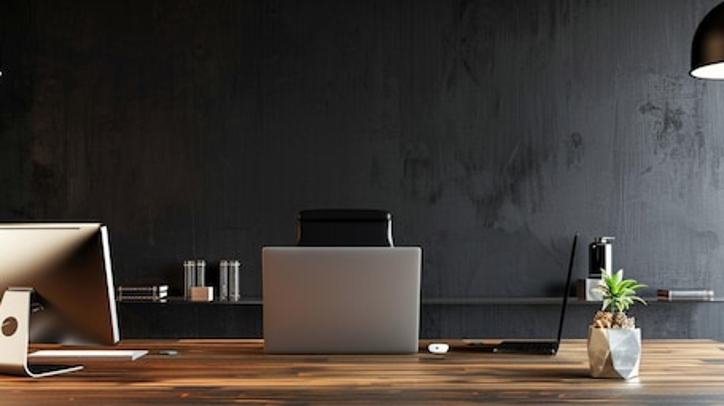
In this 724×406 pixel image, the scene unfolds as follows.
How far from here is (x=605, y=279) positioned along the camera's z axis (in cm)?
213

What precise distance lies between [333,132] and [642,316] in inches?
66.3

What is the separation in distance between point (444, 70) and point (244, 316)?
150 centimetres

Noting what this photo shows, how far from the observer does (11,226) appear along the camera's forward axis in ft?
7.34

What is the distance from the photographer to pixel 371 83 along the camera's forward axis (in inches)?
167

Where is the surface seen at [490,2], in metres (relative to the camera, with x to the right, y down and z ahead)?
(0.61, -0.95, 4.25)

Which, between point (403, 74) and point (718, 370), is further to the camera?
point (403, 74)

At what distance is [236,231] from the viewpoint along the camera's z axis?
4.20m

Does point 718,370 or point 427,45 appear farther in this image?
point 427,45

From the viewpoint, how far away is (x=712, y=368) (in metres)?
2.26

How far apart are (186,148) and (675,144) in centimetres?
230

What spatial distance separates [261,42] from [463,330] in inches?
65.6

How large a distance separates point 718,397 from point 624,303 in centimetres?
36

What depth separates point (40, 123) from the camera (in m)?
4.19

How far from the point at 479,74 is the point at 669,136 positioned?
93 centimetres

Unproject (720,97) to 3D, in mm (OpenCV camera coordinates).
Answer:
(1683, -494, 4204)

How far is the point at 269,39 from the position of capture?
13.9 ft

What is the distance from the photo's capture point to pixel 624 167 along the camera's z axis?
4.21m

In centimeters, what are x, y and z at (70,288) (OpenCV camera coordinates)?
(-73, 22, 224)

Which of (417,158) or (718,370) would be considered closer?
(718,370)

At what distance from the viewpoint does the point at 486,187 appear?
4204 millimetres
